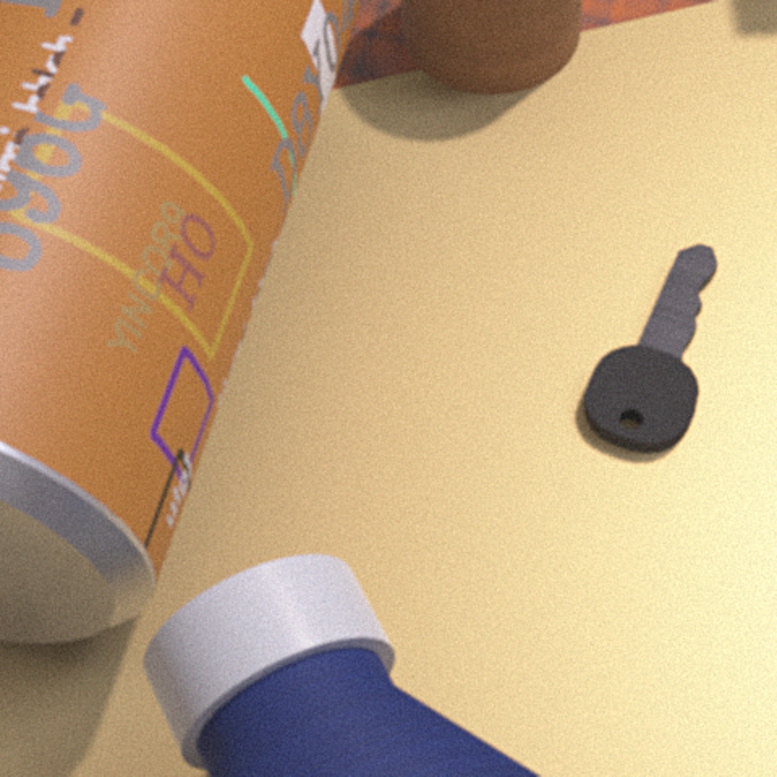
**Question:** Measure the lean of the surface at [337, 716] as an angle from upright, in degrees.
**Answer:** 60

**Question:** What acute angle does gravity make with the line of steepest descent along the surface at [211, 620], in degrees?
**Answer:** 70

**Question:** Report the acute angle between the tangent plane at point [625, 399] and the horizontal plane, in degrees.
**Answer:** 0

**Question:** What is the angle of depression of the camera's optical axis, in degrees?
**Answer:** 58

